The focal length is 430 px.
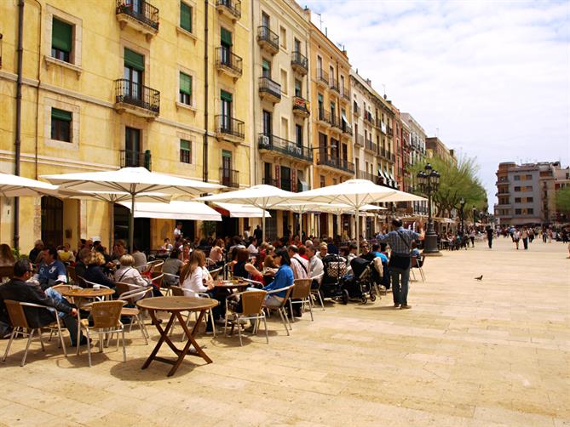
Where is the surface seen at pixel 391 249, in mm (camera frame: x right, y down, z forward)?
(2062, 700, 8388)

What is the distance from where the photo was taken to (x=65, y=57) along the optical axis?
14.6 meters

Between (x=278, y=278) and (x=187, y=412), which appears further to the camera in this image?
(x=278, y=278)

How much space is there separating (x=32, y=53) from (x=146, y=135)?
4.90 meters

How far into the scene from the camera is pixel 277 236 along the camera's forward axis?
26.5m

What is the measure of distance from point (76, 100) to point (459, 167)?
111 ft

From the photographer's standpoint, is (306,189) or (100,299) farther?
(306,189)

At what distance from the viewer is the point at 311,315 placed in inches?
282

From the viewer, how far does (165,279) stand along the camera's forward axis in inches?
325

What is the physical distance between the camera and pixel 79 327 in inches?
204

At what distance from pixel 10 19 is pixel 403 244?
13.0 m

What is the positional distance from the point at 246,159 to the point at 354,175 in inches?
648

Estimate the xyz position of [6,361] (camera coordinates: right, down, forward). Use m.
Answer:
(-3.15, 1.68, 4.91)

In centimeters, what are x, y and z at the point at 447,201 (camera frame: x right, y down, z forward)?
(1511, -115, 4023)

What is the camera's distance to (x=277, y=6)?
2644 cm

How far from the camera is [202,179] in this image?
20.1 meters

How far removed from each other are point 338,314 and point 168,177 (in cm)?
404

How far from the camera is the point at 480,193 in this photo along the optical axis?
138 feet

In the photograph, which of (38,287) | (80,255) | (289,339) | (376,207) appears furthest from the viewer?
(376,207)

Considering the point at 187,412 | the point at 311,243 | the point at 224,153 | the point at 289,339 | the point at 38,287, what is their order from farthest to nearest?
the point at 224,153, the point at 311,243, the point at 289,339, the point at 38,287, the point at 187,412

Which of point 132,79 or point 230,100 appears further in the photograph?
point 230,100

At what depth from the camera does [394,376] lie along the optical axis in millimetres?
4429

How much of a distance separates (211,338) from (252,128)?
19163 mm
